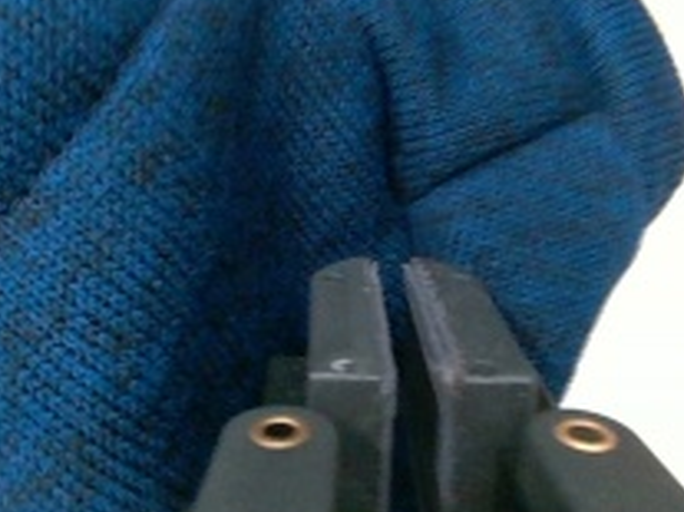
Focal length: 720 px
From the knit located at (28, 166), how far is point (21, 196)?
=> About 5 millimetres.
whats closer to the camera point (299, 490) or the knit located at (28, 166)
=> Point (299, 490), I think.
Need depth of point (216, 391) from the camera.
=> Approximately 106 millimetres.
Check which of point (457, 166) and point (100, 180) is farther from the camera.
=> My answer is point (457, 166).
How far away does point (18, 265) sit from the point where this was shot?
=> Roughly 99 millimetres from the viewpoint.
